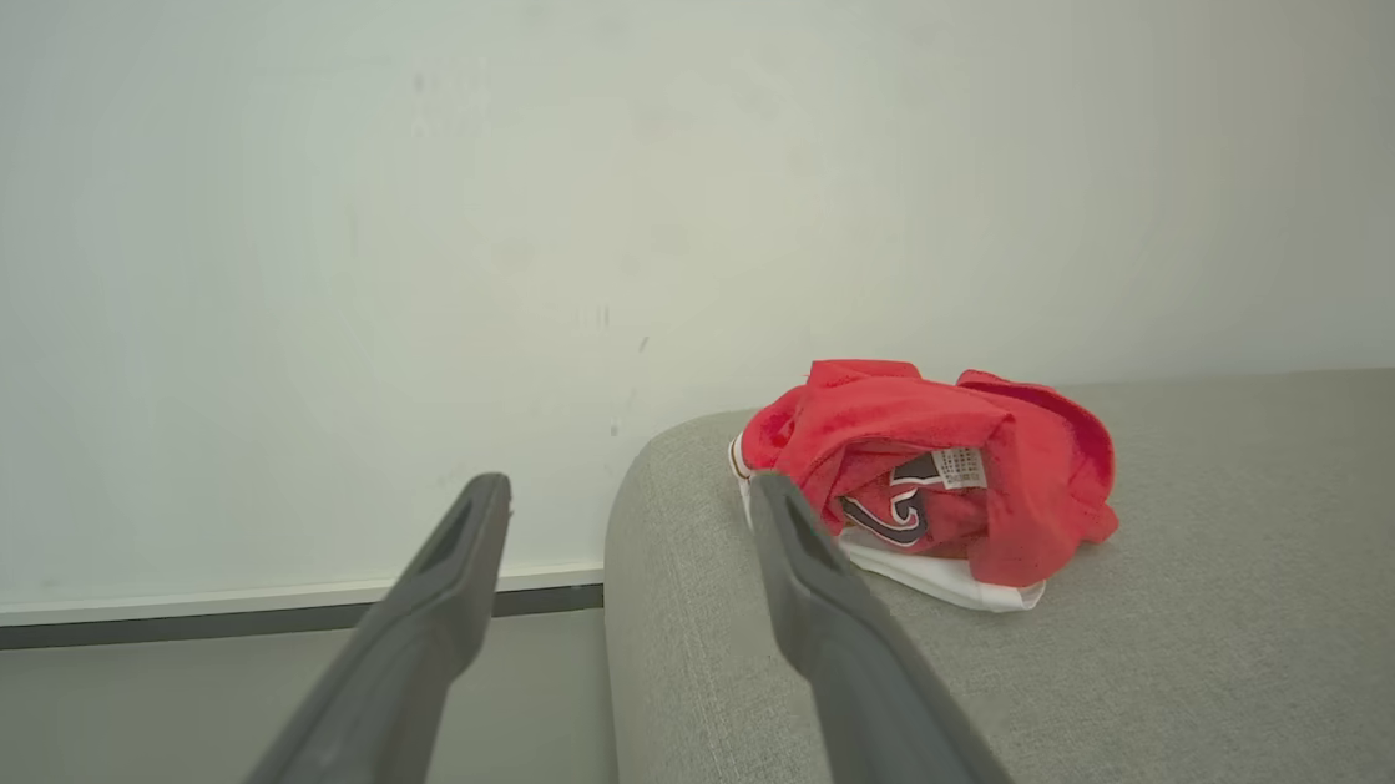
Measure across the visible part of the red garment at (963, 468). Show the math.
True size: about 19.0 cm
Endpoints: (770, 405), (1116, 518)
Apparent size = sqrt((1116 - 770)^2 + (518 - 405)^2) = 364 px
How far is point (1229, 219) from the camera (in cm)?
61.6
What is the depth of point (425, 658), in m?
0.080
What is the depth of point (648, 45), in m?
0.500
